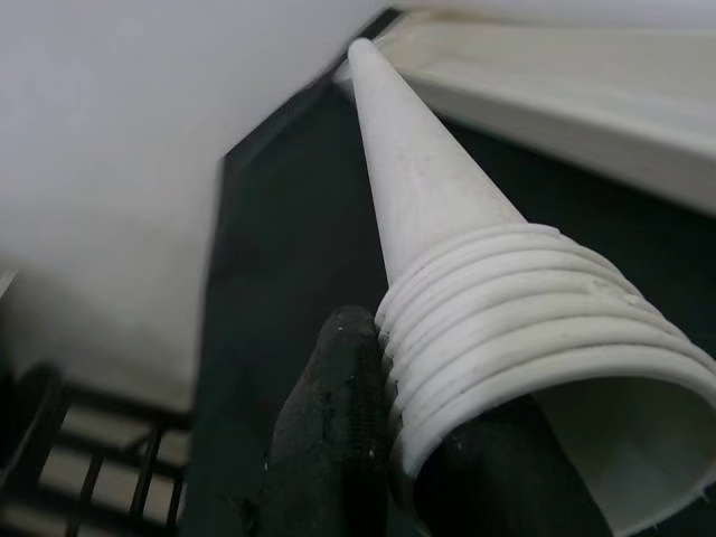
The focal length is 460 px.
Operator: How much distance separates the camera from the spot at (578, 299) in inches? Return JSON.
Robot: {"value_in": 2.5}
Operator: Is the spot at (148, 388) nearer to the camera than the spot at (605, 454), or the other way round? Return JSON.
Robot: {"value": "spot at (605, 454)"}
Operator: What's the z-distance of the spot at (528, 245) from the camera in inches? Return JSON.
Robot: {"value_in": 2.8}
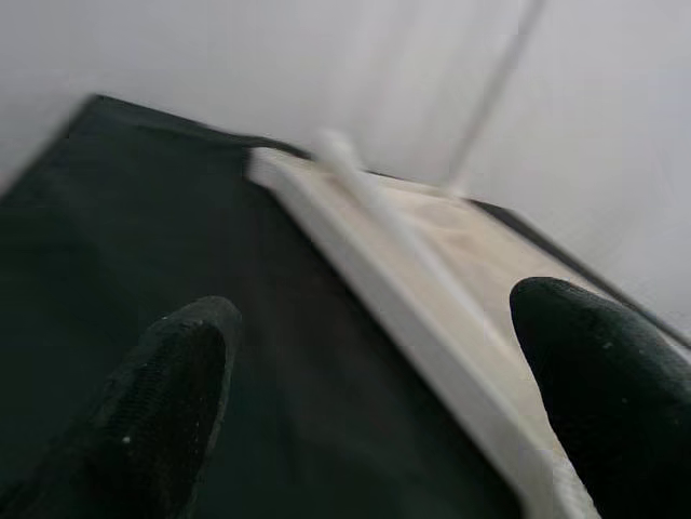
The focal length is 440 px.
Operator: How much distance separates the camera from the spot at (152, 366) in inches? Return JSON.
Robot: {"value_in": 2.7}
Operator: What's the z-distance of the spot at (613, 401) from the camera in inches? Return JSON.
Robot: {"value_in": 2.7}
